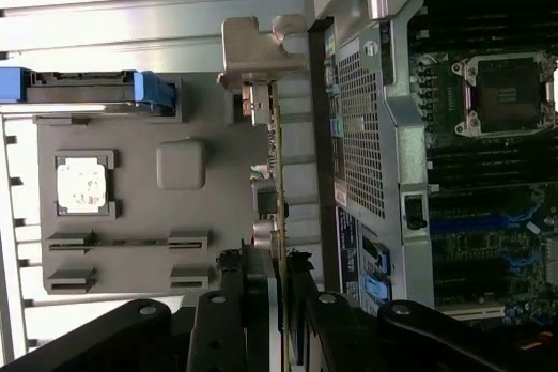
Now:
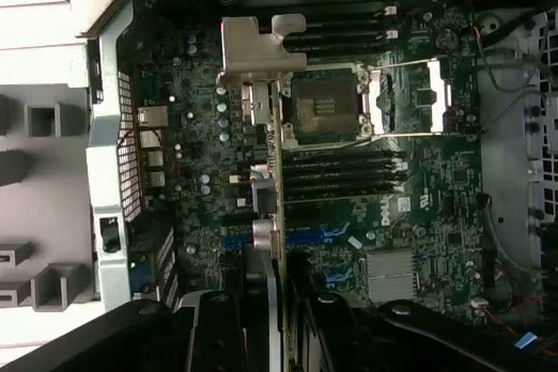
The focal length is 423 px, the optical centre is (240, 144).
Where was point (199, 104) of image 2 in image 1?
hidden
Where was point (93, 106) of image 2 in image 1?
[384, 87]
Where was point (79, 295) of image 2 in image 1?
hidden
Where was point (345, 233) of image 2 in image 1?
[530, 218]
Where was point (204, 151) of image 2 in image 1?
hidden
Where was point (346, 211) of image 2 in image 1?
[525, 197]
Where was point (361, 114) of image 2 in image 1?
[543, 103]
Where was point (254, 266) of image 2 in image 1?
on the gripper
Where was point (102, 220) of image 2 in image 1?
[406, 198]
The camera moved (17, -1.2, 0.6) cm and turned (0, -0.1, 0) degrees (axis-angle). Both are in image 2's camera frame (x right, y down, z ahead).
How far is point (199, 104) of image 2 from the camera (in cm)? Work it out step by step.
Match in image 1: hidden, so can't triangulate
Depth by eye ≈ 37.6 cm
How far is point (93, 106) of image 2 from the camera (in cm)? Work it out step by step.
Match in image 1: (384, 87)
Lens distortion: small
Without the rotation = (384, 87) rotated by (0, 0.1, 0) degrees = (385, 87)
Disparity in x = 385 − 93 = 292 px
Pixels from centre = 385 − 240 = 145 px
Depth = (focal length × move right − pixels from centre × move ahead) ÷ disparity = (423 × 17 − 145 × 0.6) ÷ 292 = (7191 − 87) ÷ 292 = 7104 ÷ 292 = 24.3 cm
